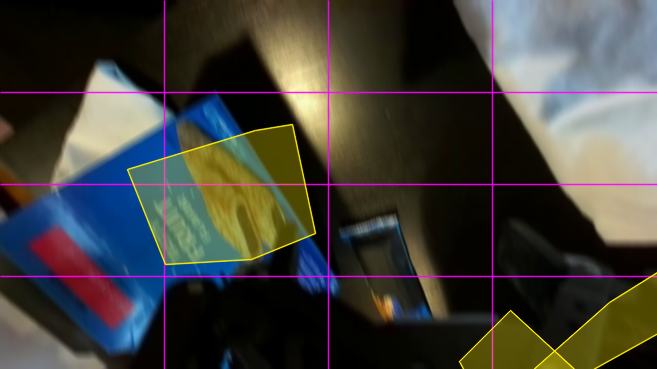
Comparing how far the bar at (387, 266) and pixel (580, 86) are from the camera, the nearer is pixel (580, 86).
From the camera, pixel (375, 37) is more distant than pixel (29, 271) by 8.9 cm.
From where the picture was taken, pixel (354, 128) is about 28.0 cm away.
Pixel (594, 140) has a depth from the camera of 23.0 cm.
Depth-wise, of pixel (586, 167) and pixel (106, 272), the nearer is pixel (106, 272).
